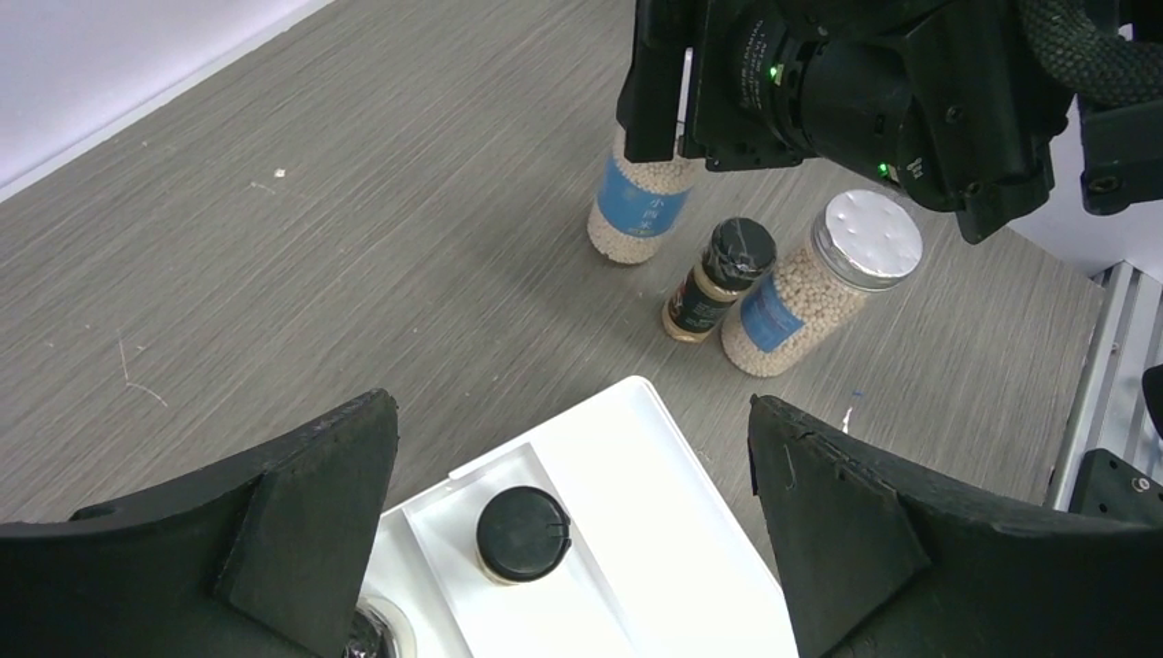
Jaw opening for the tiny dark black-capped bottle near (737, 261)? 3.4 centimeters
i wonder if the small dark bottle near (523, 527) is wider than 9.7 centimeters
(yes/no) No
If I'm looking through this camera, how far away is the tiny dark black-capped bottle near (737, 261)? 34.5 centimeters
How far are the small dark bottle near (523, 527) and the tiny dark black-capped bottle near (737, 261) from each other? 19.2 centimeters
